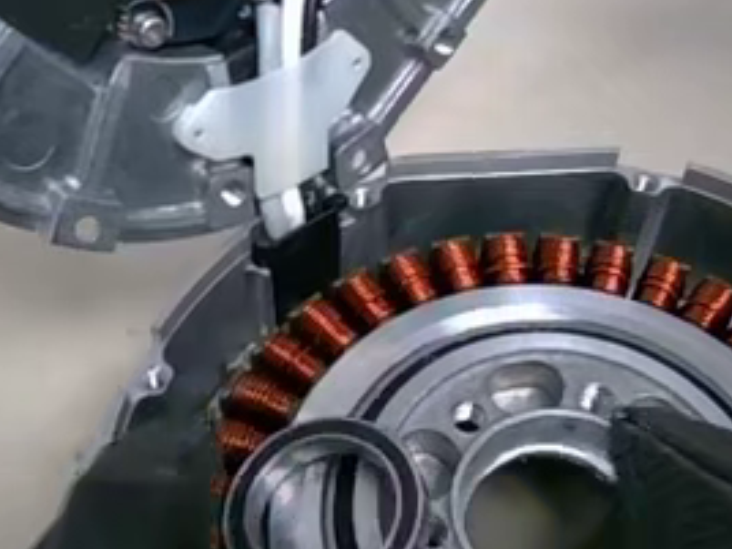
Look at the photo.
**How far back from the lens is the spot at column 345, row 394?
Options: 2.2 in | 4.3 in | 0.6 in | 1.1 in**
4.3 in

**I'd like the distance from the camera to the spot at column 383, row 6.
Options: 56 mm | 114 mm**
114 mm

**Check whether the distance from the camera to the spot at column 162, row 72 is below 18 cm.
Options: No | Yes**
Yes

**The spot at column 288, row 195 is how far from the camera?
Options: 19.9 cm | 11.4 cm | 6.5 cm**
11.4 cm

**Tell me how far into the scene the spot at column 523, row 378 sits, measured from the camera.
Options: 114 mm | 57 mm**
114 mm

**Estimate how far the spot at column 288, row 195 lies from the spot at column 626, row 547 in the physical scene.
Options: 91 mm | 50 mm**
50 mm

